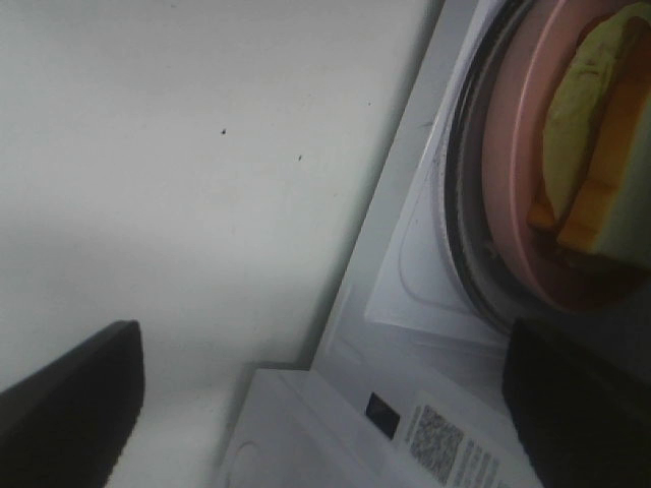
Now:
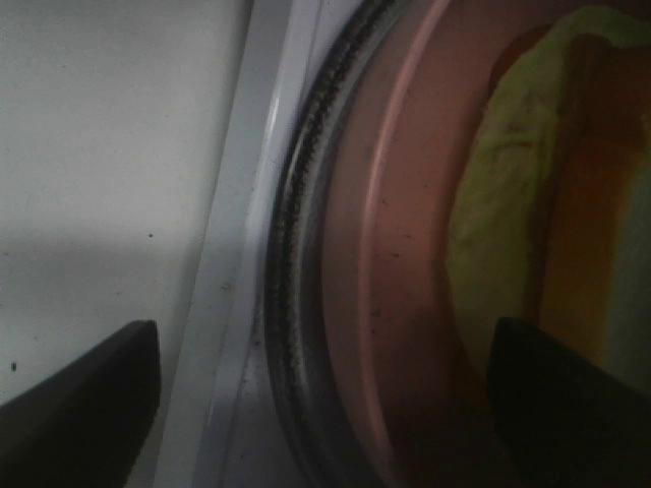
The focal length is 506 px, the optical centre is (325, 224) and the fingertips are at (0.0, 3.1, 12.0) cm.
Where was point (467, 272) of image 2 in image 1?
[553, 139]
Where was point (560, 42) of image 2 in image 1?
[622, 19]
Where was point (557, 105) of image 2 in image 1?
[616, 53]
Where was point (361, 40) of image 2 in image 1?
out of view
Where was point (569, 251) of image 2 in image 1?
[612, 131]
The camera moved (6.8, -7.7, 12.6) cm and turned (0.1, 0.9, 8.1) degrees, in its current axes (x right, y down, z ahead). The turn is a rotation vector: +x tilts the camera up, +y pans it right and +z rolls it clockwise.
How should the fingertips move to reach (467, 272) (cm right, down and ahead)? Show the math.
In image 1: (553, 139)
Lens distortion: small
Corrected for the turn = (553, 139) rotated by (-0.1, -0.9, -8.1) degrees = (529, 110)
Shift in y = 110 - 272 = -162 px
Pixels from centre = 110 - 224 = -114 px
Depth = (focal length * move down - pixels from centre * move ahead) / shift = (506 * (-7.7) - (-114) * 12.6) / (-162) = (-3896.2 - (-1436.4)) / (-162) = -2459.8 / (-162) = 15.2 cm
Right of the camera = (x - centre x) * depth / focal length = (467 - 325) * 15.2 / 506 = 4.3 cm
Down from the camera = (y - centre y) * depth / focal length = (272 - 224) * 15.2 / 506 = 1.4 cm
Offset = (right, down, depth) - fingertips = (4.3, 1.4, 15.2) - (0.0, 3.1, 12.0) = (4.3, -1.7, 3.2) cm
If I closed now, would that point be between the fingertips? no
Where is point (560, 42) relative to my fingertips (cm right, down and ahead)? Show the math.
In image 1: (622, 19)
Lens distortion: small
Corrected for the turn = (622, 19) rotated by (-0.1, -0.9, -8.1) degrees = (580, -17)
Shift in y = -17 - 42 = -59 px
Pixels from centre = -17 - 224 = -241 px
Depth = (focal length * move down - pixels from centre * move ahead) / shift = (506 * (-7.7) - (-241) * 12.6) / (-59) = (-3896.2 - (-3036.6)) / (-59) = -859.6 / (-59) = 14.6 cm
Right of the camera = (x - centre x) * depth / focal length = (560 - 325) * 14.6 / 506 = 6.8 cm
Down from the camera = (y - centre y) * depth / focal length = (42 - 224) * 14.6 / 506 = -5.3 cm
Offset = (right, down, depth) - fingertips = (6.8, -5.3, 14.6) - (0.0, 3.1, 12.0) = (6.8, -8.4, 2.6) cm
If I closed now, would that point be between the fingertips? no
